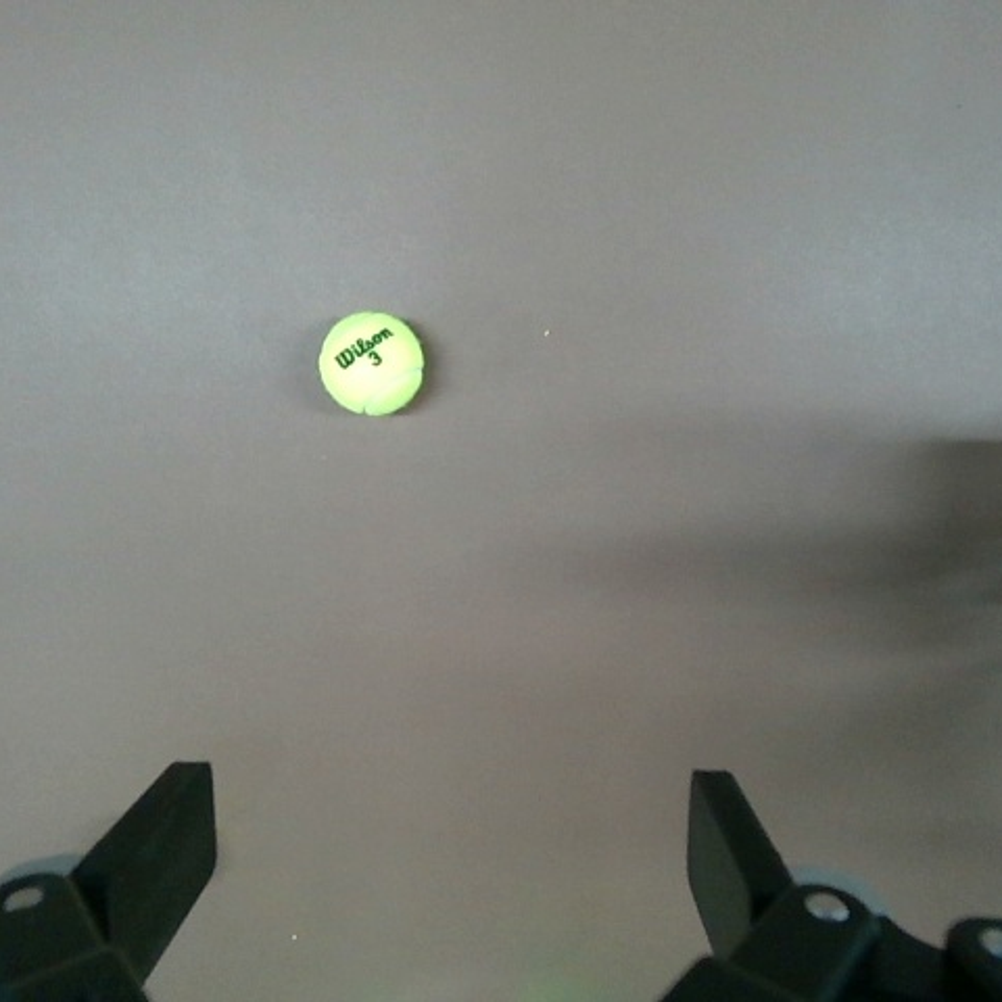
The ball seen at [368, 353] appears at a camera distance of 51.8cm.
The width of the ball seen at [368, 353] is 6.7cm.
